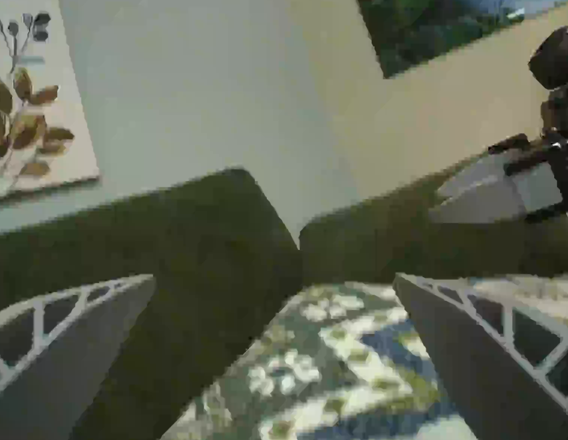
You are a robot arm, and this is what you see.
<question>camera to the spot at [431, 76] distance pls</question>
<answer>1.45 m</answer>
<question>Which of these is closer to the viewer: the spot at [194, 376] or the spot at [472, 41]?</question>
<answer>the spot at [194, 376]</answer>
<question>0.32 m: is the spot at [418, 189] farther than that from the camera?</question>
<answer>yes</answer>
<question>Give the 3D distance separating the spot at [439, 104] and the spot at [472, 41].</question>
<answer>0.28 m</answer>
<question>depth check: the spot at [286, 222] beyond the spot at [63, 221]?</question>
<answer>yes</answer>
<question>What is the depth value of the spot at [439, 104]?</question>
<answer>1.47 m</answer>
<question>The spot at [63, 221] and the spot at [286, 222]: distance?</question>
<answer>0.96 m</answer>
